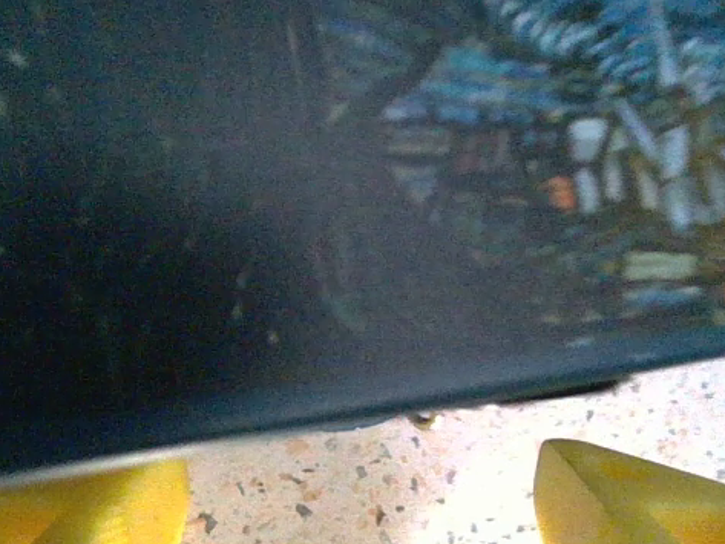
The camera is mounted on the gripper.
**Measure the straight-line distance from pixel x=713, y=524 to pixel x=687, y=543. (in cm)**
0.4cm

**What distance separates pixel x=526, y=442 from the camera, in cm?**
13.1cm

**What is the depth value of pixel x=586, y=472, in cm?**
7.8cm

